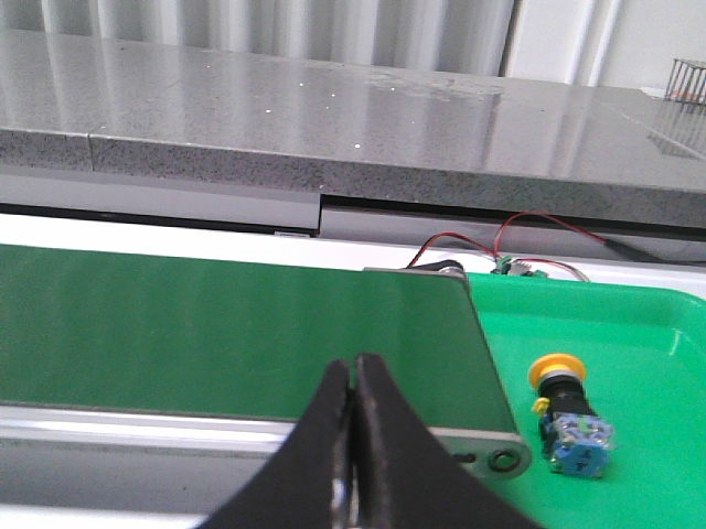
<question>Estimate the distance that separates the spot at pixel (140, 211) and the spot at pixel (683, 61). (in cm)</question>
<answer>100</answer>
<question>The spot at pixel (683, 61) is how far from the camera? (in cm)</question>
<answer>102</answer>
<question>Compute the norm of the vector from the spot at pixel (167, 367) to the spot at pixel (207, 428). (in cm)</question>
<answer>5</answer>
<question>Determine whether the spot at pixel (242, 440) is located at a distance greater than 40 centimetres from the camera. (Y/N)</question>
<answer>N.</answer>
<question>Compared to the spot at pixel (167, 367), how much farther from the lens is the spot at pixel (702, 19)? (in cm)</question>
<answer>76</answer>
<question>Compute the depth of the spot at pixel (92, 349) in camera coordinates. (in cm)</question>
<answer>29</answer>
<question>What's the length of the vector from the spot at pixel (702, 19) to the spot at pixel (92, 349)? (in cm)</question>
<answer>122</answer>
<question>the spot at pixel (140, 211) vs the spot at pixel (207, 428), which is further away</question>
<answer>spot at pixel (140, 211)</answer>
